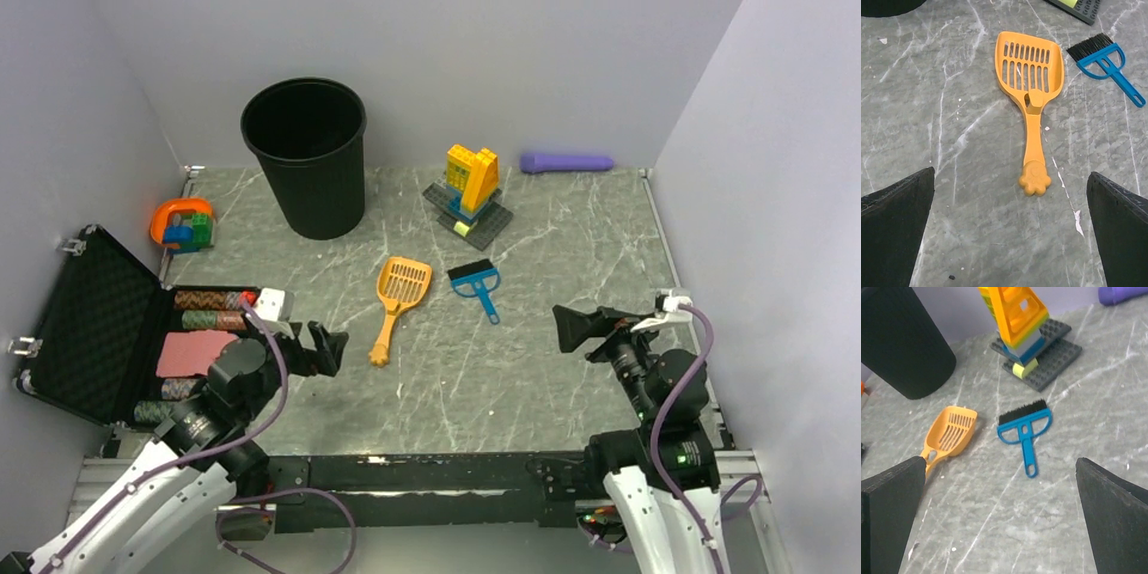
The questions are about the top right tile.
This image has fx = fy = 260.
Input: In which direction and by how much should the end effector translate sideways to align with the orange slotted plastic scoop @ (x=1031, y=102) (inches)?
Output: 0.7 inches to the right
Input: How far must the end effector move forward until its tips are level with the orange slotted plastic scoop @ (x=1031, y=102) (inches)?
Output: 6.6 inches
